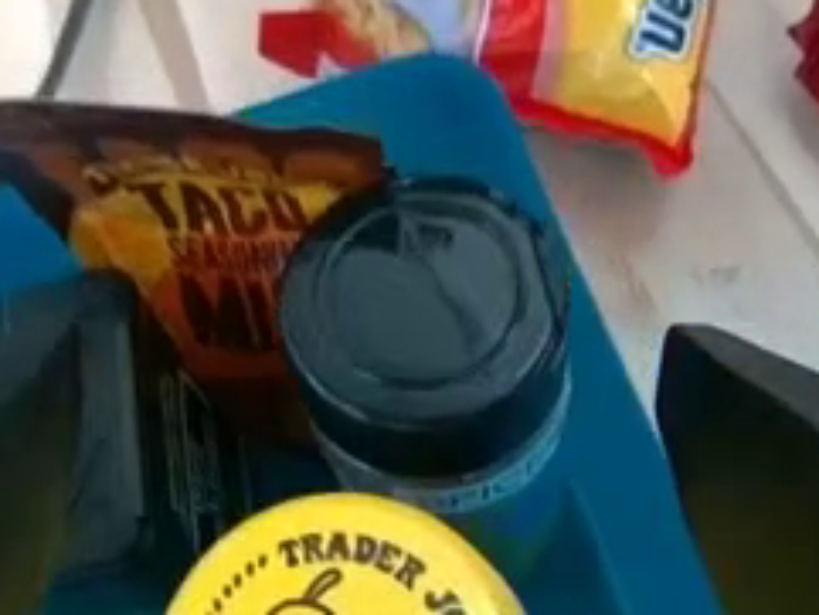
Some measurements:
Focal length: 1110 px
> To slide the black lid toward the brown taco seasoning packet at <178, 195>, which way do I push it, left or right, from the camera's view?
Left.
> If the aim is to nudge the black lid so it ends up further from the brown taco seasoning packet at <178, 195>, should the gripper contact the black lid on its left or right side from the camera's perspective?
Left.
